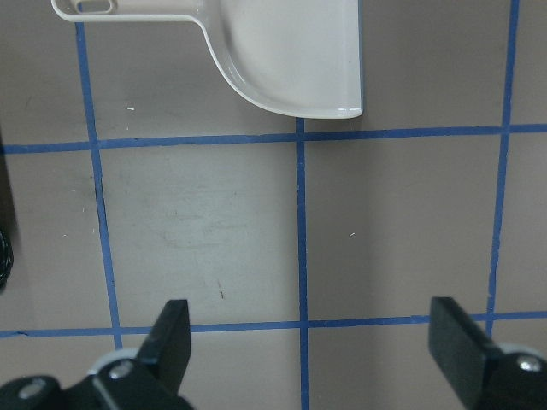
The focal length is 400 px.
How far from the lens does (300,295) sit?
50.3cm

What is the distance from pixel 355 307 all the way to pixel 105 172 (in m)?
0.346

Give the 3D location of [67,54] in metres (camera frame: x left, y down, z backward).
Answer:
(0.236, -0.167, -0.443)

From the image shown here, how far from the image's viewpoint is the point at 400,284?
50.2cm

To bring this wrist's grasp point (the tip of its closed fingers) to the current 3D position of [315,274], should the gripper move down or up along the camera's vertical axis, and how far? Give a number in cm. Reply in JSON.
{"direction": "down", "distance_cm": 4.9}

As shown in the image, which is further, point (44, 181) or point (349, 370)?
point (349, 370)

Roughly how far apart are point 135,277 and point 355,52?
0.373 metres

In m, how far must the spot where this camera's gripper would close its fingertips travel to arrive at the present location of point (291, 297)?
0.353

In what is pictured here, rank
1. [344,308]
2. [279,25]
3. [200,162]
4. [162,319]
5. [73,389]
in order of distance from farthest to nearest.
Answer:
1. [344,308]
2. [200,162]
3. [279,25]
4. [162,319]
5. [73,389]

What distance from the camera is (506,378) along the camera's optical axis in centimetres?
8.9

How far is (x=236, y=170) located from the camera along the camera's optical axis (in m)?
0.471

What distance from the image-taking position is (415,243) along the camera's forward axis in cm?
49.1

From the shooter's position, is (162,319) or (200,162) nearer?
(162,319)

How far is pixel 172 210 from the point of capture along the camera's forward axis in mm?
480

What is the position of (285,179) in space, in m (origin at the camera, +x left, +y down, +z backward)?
(-0.007, -0.029, -0.474)

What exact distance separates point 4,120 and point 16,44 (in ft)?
0.280

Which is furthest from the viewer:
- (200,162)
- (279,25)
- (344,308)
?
(344,308)

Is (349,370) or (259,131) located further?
(349,370)

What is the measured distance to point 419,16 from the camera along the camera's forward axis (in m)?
0.440

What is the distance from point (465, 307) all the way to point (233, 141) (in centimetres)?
35.8

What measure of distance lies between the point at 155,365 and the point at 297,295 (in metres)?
0.407

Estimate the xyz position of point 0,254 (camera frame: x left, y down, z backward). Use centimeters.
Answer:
(33.5, 6.0, -47.6)

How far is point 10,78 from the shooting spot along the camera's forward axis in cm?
44.7

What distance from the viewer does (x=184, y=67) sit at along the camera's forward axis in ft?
1.469

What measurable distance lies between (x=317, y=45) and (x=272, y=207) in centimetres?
19.0

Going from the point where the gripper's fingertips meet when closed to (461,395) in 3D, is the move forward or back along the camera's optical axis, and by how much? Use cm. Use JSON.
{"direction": "back", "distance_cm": 4.0}

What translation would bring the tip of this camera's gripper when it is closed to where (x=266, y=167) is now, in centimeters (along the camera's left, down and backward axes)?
(2.8, -8.2, -31.2)
